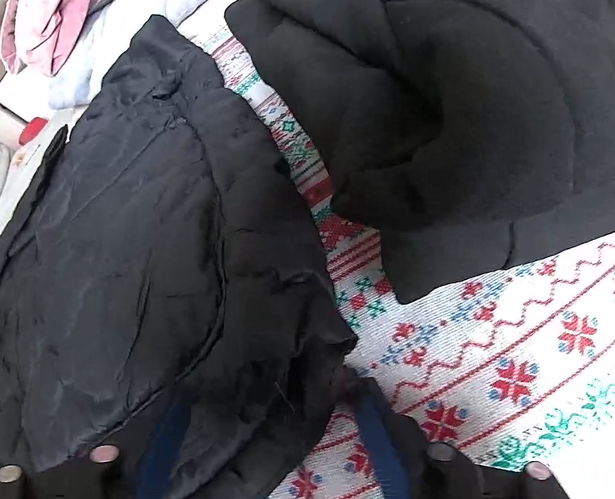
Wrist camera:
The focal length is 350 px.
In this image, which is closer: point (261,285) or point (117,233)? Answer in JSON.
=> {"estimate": "point (261,285)"}
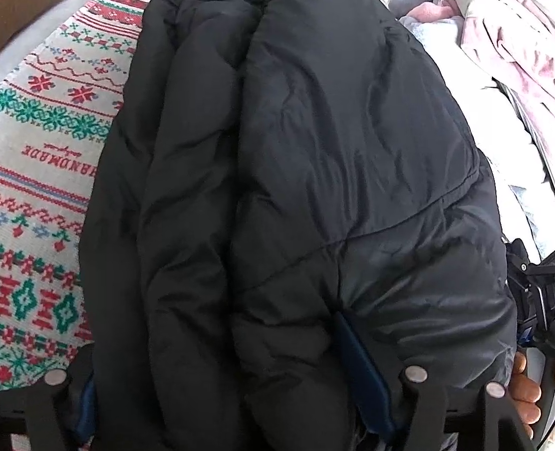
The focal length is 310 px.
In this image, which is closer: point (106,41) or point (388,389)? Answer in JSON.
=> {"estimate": "point (388,389)"}
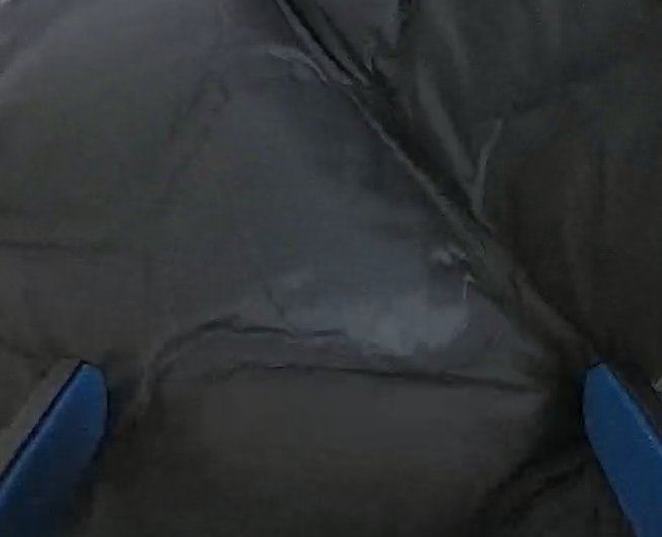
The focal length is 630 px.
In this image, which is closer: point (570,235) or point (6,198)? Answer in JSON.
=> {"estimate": "point (570,235)"}
